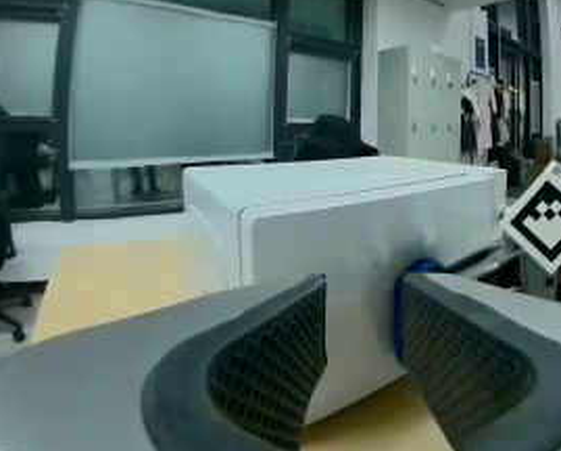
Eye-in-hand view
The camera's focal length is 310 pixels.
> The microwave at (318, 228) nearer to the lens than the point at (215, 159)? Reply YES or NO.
YES.
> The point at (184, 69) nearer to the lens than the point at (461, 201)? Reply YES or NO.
NO.
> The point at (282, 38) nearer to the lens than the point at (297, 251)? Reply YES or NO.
NO.
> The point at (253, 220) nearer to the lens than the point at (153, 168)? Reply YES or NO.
YES.
